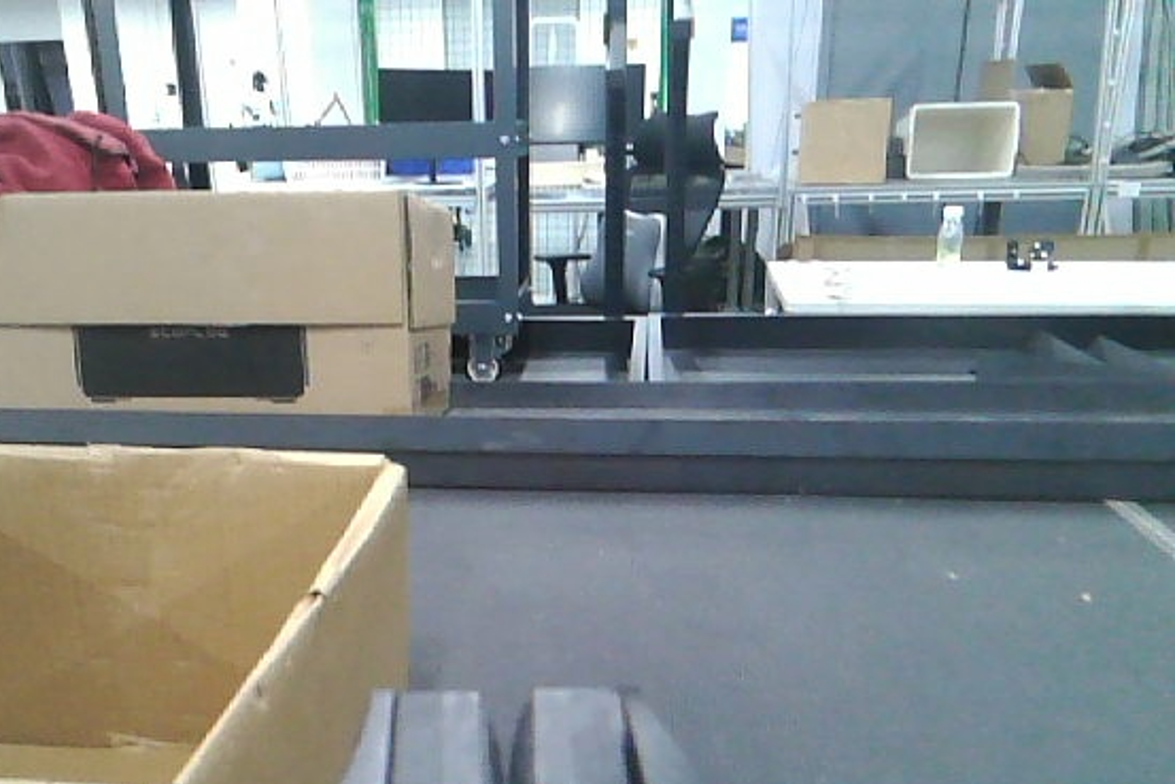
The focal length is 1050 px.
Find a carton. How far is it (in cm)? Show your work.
Location: (304, 302)
Opposite edges: (209, 194), (209, 408)
Size in pixels = 408 - 194 = 214 px
Real size ≈ 22.4 cm
Depth = focal length × real size / size in pixels = 1050 × 22.4 / 214 = 109.9 cm
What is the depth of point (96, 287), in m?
1.099
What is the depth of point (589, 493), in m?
1.060
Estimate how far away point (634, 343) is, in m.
1.864
